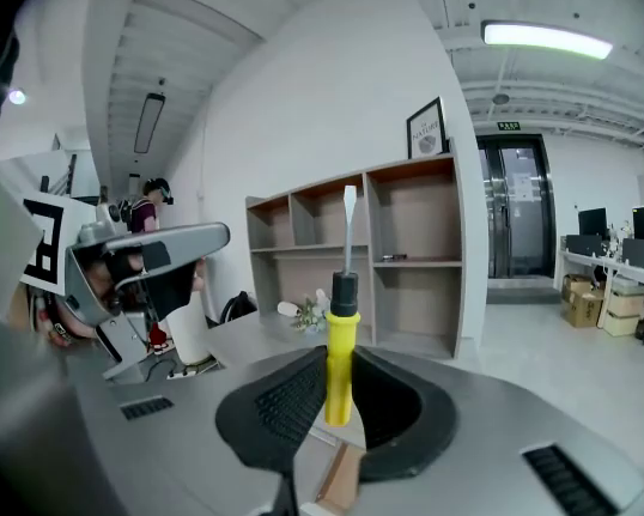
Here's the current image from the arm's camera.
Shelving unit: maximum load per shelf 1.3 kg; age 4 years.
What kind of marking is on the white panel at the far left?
It has a black and white square marker pattern printed on it.

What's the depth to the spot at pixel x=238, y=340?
65.2cm

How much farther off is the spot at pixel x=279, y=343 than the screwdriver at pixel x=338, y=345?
52.4cm

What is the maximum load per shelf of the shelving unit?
The maximum load per shelf is 1.3 kg.

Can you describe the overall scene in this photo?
A gripper with black fingers holds a screwdriver upright in a bright indoor workspace with white walls. Behind it is an open shelving unit with a framed picture on top, and a person stands among equipment on the left. On the right there is a dark-framed glass door, along with desks, monitors and cardboard boxes.

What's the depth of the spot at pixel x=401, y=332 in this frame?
59.3cm

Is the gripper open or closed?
Closed around an object

